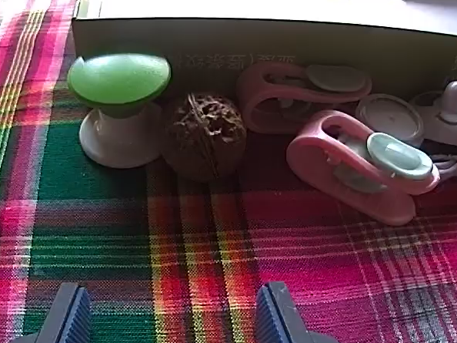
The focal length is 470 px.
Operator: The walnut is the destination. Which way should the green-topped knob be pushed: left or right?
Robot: right
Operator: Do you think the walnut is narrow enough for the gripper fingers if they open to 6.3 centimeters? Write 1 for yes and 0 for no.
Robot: 1
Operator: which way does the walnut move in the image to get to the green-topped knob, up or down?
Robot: up
